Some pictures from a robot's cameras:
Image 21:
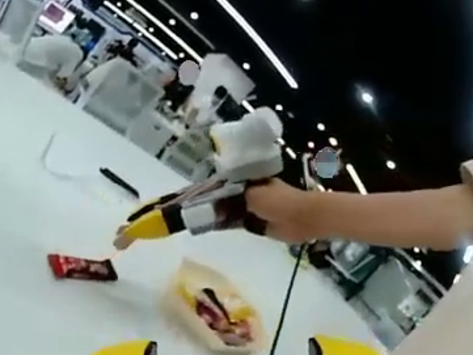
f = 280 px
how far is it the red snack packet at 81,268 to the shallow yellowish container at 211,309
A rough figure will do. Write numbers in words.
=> Twenty-two centimetres
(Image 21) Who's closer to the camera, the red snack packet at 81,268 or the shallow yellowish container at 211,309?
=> The red snack packet
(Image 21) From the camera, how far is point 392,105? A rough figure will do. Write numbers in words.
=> Three hundred thirty centimetres
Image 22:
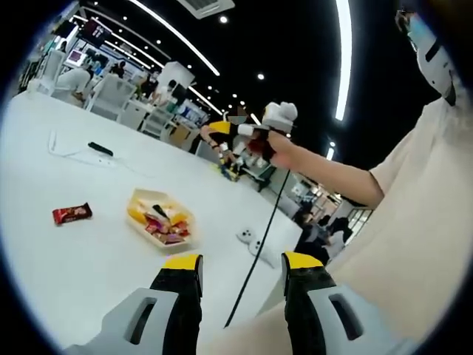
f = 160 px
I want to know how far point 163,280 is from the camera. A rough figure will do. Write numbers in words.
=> Seven centimetres
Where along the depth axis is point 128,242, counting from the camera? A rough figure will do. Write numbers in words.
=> Twenty-five centimetres
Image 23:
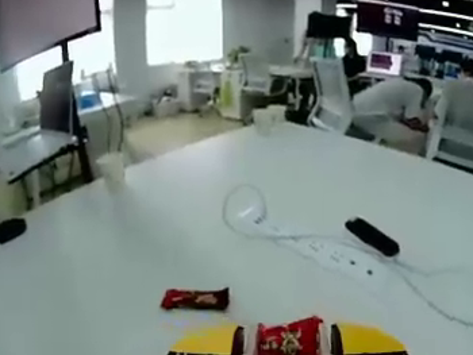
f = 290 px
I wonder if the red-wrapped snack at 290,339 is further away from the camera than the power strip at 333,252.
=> No
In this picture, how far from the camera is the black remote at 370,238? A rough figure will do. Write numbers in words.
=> Forty-four centimetres
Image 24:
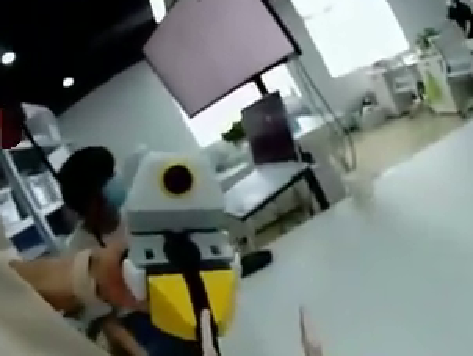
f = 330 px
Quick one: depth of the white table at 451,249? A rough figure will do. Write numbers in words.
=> Forty-six centimetres
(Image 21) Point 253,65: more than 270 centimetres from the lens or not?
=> Yes
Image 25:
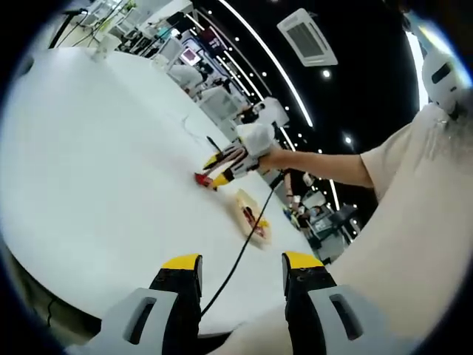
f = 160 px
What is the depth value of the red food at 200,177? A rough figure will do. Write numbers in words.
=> Thirty-nine centimetres
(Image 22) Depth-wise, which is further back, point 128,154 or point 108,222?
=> Point 128,154
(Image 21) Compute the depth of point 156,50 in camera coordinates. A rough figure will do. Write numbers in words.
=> Five hundred twenty-three centimetres
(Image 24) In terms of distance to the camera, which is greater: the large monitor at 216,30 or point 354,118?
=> Point 354,118
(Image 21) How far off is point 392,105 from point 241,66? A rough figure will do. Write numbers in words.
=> Three hundred eleven centimetres
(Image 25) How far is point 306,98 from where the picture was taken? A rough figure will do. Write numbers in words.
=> Three hundred fifty-seven centimetres
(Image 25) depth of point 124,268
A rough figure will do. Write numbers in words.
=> Twelve centimetres
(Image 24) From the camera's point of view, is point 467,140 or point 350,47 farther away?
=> Point 350,47
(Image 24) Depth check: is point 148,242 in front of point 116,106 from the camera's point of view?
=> Yes
